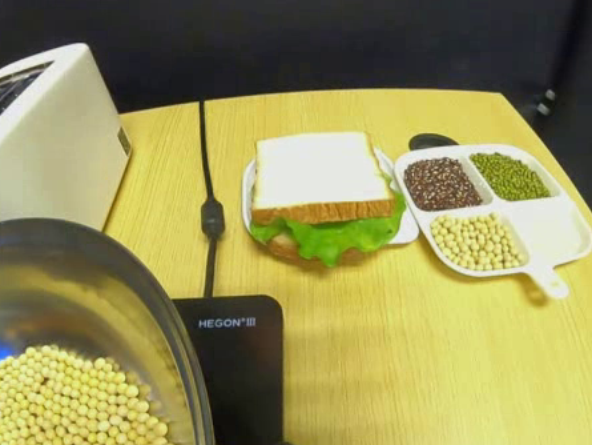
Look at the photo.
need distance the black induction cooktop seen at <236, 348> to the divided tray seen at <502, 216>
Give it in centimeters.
23.8 cm.
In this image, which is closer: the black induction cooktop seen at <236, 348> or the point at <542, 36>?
The black induction cooktop seen at <236, 348>.
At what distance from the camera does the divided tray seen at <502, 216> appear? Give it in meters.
0.321 m.
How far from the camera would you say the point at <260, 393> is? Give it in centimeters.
20.2 cm.
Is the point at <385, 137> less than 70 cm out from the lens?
Yep.
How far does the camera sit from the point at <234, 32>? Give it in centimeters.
59.6 cm.
